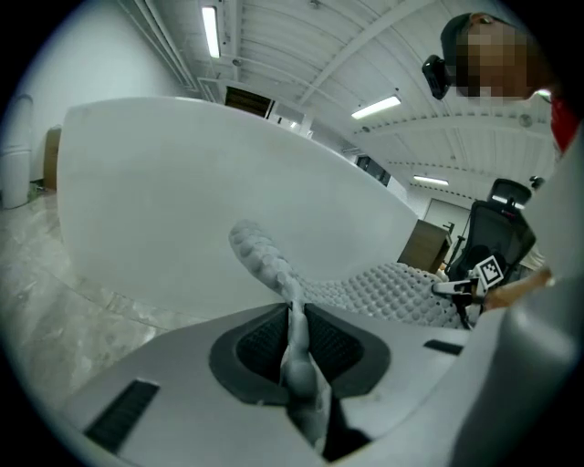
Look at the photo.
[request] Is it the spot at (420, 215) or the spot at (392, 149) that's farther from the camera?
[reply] the spot at (420, 215)
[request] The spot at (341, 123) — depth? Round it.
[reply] 3.3m
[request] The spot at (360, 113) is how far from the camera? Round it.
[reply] 2.1m
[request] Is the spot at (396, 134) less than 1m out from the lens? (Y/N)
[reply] N
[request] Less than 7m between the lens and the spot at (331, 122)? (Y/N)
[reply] Y
